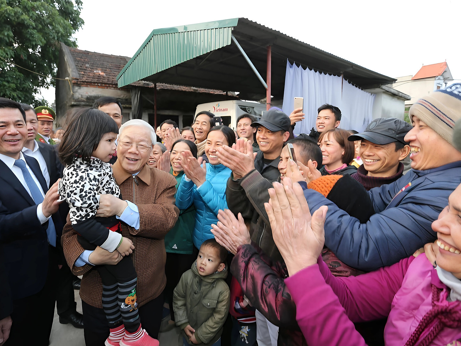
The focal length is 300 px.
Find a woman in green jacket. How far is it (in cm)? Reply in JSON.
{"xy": [179, 231], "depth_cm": 180.4}
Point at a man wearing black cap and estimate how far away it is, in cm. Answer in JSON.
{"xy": [382, 152], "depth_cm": 131.6}
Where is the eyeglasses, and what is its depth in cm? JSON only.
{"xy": [138, 146], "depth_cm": 132.1}
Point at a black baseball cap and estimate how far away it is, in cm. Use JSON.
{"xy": [384, 131], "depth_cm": 131.7}
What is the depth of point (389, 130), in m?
1.310
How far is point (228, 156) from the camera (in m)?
1.238
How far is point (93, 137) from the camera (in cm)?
121.5
